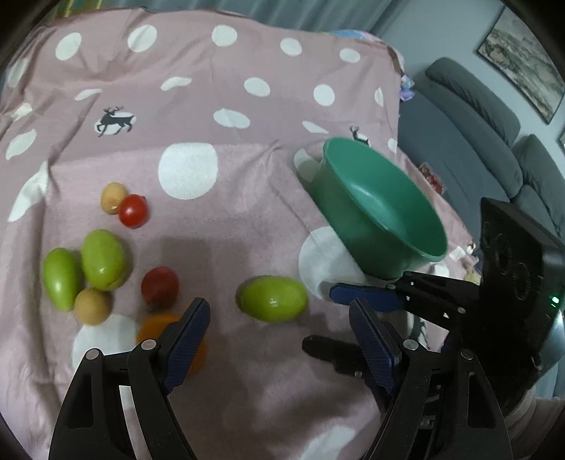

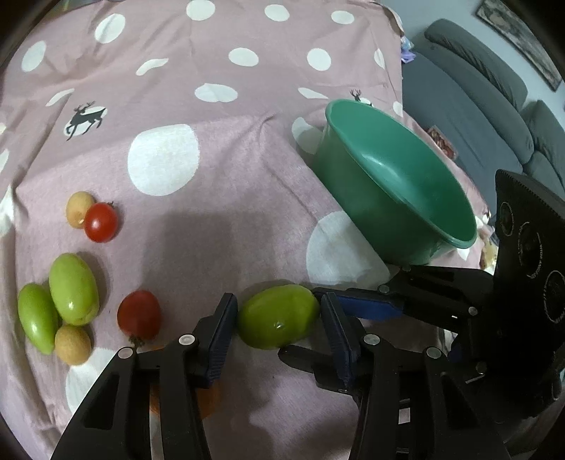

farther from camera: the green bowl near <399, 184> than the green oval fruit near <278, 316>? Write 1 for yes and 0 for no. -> 1
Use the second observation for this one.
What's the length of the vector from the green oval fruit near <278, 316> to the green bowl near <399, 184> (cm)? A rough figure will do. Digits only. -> 27
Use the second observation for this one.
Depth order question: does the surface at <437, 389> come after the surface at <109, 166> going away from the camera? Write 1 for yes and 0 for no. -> 0
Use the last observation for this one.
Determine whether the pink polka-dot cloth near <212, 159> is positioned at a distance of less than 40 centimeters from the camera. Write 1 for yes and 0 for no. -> 1
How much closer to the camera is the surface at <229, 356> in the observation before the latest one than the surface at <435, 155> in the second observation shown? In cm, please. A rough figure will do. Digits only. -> 9
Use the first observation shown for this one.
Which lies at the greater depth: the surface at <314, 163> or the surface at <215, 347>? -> surface at <314, 163>
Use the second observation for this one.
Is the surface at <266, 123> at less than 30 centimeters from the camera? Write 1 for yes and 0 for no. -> 1
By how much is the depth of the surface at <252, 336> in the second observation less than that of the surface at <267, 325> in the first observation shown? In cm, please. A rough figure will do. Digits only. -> 6
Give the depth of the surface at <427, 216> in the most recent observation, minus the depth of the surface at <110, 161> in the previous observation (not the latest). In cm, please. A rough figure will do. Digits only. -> 10
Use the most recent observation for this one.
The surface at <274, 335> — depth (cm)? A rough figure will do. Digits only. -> 10
